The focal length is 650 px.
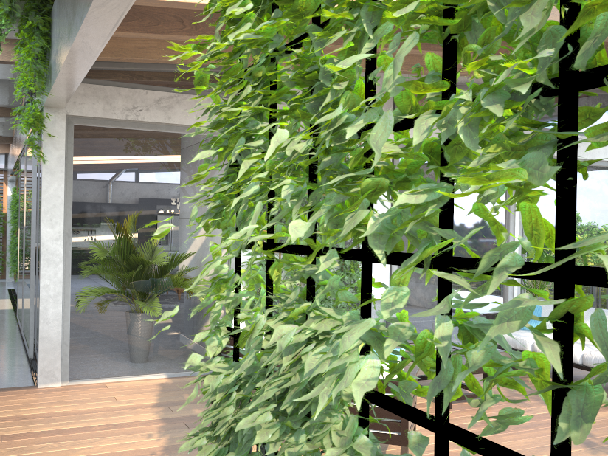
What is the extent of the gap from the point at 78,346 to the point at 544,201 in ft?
20.9

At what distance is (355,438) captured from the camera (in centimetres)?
104

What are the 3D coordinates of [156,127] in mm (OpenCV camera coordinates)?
(-1529, -1041, 6719)

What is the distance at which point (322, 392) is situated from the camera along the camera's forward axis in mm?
941

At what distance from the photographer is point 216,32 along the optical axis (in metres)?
1.53

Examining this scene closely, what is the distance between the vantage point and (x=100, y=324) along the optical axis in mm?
6528

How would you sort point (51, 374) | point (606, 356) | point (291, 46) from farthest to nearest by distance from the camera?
point (51, 374), point (291, 46), point (606, 356)

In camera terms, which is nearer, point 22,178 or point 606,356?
point 606,356

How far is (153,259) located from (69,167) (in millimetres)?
1240

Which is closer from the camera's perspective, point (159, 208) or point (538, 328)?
point (538, 328)

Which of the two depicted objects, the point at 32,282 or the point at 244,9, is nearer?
the point at 244,9

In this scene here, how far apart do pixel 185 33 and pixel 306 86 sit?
448 centimetres

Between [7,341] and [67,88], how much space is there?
481 centimetres

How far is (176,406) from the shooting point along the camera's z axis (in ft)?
18.8

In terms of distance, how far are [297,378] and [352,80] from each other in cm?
51

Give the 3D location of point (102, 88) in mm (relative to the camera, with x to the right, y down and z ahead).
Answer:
(-2011, -1393, 6462)

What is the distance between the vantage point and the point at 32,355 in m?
7.67

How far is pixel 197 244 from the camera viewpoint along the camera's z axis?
696 centimetres

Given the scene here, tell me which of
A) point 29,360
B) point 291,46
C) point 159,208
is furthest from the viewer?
point 29,360

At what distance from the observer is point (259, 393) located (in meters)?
1.39

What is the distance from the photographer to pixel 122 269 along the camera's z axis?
6619 mm

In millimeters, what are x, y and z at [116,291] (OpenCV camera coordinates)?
(-1903, 649, 6598)

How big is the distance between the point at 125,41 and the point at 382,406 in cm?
572
